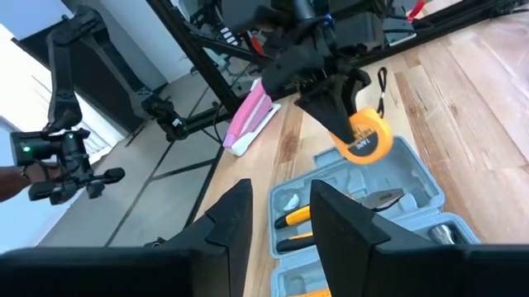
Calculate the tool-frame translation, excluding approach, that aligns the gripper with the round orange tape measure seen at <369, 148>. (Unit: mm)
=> right 108 mm and down 52 mm
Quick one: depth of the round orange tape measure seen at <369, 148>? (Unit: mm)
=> around 301 mm
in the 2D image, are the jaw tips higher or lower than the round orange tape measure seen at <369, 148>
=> lower
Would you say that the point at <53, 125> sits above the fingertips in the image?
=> yes
